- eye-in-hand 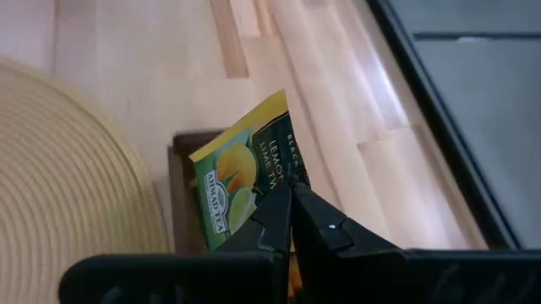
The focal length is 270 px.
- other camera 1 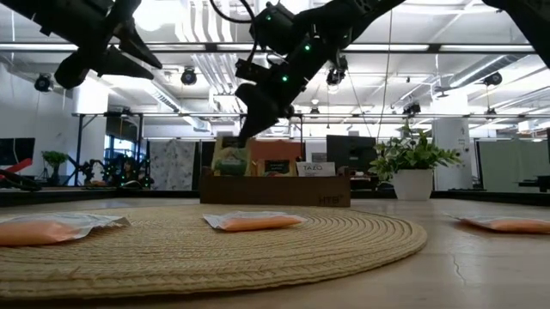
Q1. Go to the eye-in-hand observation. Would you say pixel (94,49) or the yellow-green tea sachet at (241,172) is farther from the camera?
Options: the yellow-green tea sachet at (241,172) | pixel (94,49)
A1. pixel (94,49)

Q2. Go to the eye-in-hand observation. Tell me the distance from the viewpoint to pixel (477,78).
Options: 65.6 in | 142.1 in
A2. 65.6 in

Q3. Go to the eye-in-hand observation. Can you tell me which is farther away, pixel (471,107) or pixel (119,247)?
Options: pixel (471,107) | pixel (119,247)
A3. pixel (471,107)

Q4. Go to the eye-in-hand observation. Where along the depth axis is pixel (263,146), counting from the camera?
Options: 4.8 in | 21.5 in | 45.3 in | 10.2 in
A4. 4.8 in

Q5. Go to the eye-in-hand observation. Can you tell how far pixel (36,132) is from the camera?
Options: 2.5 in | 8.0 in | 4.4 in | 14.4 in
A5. 8.0 in

